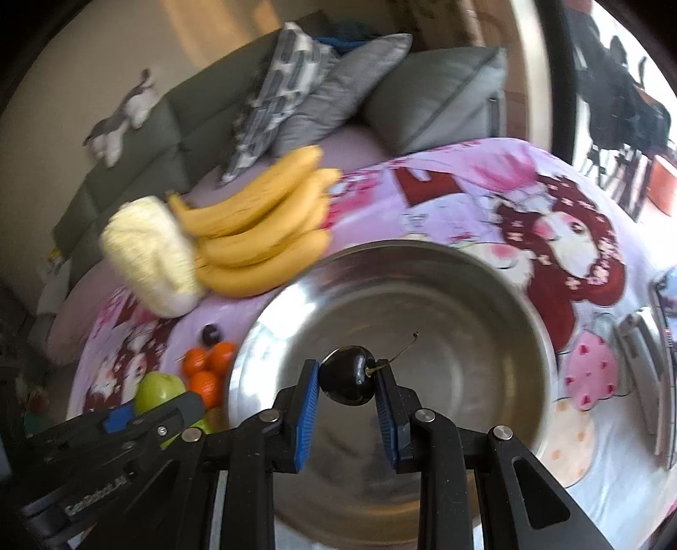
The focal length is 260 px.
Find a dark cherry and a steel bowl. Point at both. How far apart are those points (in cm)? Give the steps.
Dark cherry: at (344, 380), depth ≈ 10.7 cm
Steel bowl: at (480, 363), depth ≈ 16.8 cm
Difference across the image ≈ 10.2 cm
Depth difference = 16.8 - 10.7 = 6.1 cm
Distance = sqrt(difference across the image^2 + depth difference^2) = sqrt(10.2^2 + 6.1^2) = 11.9 cm
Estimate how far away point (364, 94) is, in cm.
43.0
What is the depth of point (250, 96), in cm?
38.8
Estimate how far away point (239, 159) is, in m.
0.51
